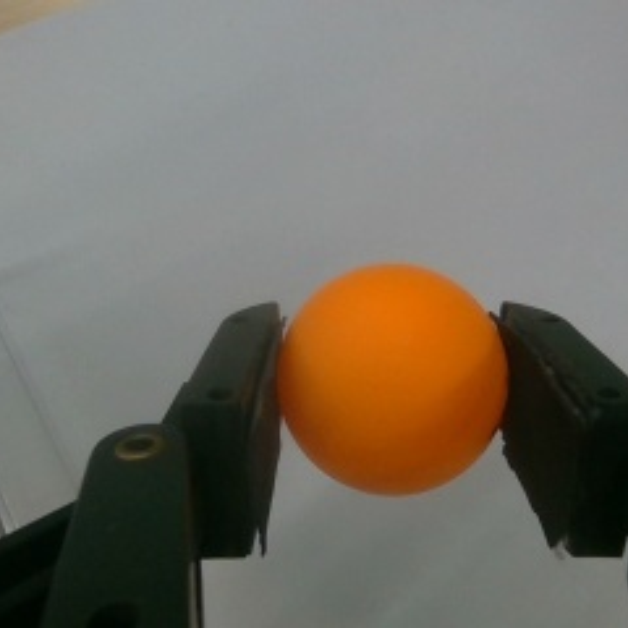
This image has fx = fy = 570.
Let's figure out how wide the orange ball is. 3.6 cm
